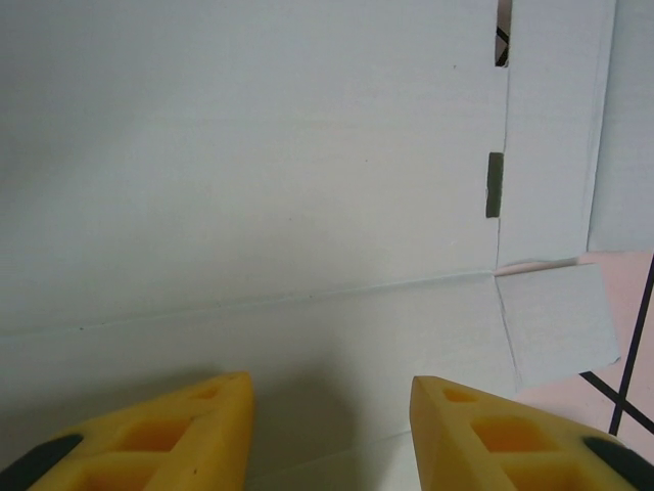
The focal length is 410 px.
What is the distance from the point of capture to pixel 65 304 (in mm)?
89

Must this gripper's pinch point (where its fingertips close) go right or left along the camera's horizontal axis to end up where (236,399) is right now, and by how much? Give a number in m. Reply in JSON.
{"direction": "left", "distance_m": 0.019}

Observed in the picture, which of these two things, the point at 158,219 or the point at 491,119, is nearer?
the point at 158,219

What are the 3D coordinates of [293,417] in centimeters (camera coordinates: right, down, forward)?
(-0.8, 4.1, 9.7)

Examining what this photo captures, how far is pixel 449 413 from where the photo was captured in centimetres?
7.2

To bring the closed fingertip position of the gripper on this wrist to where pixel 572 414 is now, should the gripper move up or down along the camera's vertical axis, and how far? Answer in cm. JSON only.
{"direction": "down", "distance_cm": 2.0}

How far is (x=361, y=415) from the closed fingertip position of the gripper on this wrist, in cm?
1.6

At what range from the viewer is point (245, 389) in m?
0.086

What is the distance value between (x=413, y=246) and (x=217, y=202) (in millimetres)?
55

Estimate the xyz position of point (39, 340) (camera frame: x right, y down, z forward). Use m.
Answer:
(-0.061, 0.020, 0.086)

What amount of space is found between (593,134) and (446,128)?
0.058m

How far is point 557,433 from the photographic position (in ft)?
0.214

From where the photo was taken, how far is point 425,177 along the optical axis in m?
0.111

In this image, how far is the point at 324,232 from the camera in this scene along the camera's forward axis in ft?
0.362

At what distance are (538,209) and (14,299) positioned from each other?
0.469 ft

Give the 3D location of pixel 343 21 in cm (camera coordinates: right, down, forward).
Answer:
(0.5, -6.3, 11.1)

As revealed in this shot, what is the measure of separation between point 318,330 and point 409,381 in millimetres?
30

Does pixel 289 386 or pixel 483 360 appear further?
pixel 483 360

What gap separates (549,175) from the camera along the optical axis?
0.420 feet

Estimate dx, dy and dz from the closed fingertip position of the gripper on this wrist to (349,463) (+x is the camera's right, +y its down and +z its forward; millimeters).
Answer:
(5, 19, 6)

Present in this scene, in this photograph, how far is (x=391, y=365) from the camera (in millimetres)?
111

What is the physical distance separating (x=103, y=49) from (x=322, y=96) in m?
0.054

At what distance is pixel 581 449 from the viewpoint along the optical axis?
6.1cm

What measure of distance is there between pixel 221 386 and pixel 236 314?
21 millimetres
